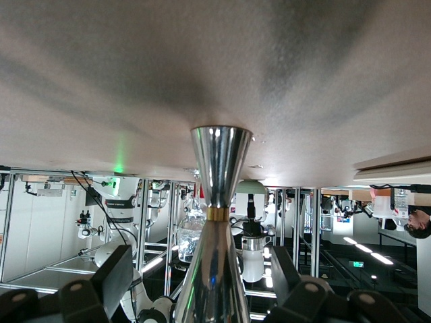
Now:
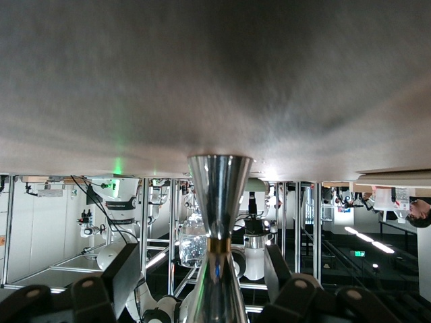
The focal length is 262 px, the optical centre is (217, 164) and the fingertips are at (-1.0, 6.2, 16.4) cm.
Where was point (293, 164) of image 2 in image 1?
[292, 147]
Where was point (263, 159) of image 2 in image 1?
[262, 135]
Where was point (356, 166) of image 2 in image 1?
[354, 154]
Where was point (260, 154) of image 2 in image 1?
[259, 126]
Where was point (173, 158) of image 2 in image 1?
[176, 134]
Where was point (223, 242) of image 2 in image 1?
[222, 212]
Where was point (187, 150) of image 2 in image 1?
[190, 119]
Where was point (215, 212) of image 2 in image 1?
[215, 182]
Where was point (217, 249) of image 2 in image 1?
[217, 219]
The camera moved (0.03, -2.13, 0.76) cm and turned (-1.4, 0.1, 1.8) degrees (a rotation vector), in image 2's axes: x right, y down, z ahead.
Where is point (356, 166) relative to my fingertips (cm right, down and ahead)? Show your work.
Match in image 1: (354, 154)
Lens distortion: small
Corrected for the turn = (354, 154) rotated by (1.4, -0.1, -1.8) degrees = (353, 143)
Shift in y = 143 - 166 = -23 px
Pixels from centre = 143 - 164 = -21 px
Depth = (focal length * move down - pixels from centre * move ahead) / shift = (262 * (-2.13) - (-21) * 0.76) / (-23) = (-558.06 - (-15.96)) / (-23) = -542.1 / (-23) = 23.6 cm
Right of the camera = (x - centre x) * depth / focal length = (356 - 217) * 23.6 / 262 = 12.5 cm
Down from the camera = (y - centre y) * depth / focal length = (166 - 164) * 23.6 / 262 = 0.2 cm
From the fingertips = (right, down, depth) - fingertips = (12.5, 0.2, 23.6) - (-1.0, 6.2, 16.4) = (13.5, -6.0, 7.2) cm
Between the fingers? no
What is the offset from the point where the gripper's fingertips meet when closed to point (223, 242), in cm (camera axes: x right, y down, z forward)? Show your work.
Match in image 1: (222, 212)
Lens distortion: small
Corrected for the turn = (222, 212) rotated by (1.4, -0.1, -1.8) degrees = (223, 205)
Shift in y = 205 - 242 = -37 px
Pixels from centre = 205 - 164 = 41 px
Depth = (focal length * move down - pixels from centre * move ahead) / shift = (262 * (-2.13) - 41 * 0.76) / (-37) = (-558.06 - 31.16) / (-37) = -589.22 / (-37) = 15.9 cm
Right of the camera = (x - centre x) * depth / focal length = (223 - 217) * 15.9 / 262 = 0.4 cm
Down from the camera = (y - centre y) * depth / focal length = (242 - 164) * 15.9 / 262 = 4.7 cm
From the fingertips = (right, down, depth) - fingertips = (0.4, 4.7, 15.9) - (-1.0, 6.2, 16.4) = (1.4, -1.5, -0.5) cm
Between the fingers? maybe
